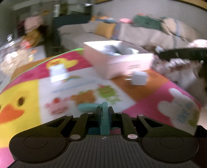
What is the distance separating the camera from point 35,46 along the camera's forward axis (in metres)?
1.469

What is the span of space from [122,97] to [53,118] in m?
0.156

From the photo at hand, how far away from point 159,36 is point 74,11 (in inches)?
85.41

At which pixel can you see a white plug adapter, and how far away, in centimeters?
[139, 78], 24.9 centimeters

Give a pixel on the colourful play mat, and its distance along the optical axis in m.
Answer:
[142,103], 0.204 m

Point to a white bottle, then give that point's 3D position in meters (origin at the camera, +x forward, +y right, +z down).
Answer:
(58,72), at (0.257, -0.132, -0.037)

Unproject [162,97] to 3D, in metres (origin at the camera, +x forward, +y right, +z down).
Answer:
(0.221, 0.154, 0.032)

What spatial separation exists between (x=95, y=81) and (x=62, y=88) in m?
0.090

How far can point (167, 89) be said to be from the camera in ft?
0.820

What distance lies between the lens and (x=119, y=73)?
0.929 ft

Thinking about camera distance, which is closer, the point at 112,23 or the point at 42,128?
the point at 42,128

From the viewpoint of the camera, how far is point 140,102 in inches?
8.13

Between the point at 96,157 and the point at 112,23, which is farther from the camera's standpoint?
the point at 112,23

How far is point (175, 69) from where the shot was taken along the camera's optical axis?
40.2 cm

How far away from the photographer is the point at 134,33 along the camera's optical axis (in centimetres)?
105.3

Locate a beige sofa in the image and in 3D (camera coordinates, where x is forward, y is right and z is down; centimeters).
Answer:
(142,35), at (97.4, 45.7, -59.9)

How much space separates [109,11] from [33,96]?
2.068 meters

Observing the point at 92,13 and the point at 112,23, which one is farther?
the point at 92,13

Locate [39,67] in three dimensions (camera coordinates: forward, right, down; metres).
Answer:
(0.314, -0.249, -0.070)

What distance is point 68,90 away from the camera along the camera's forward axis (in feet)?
0.738

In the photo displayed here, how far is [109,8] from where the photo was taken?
1.516m
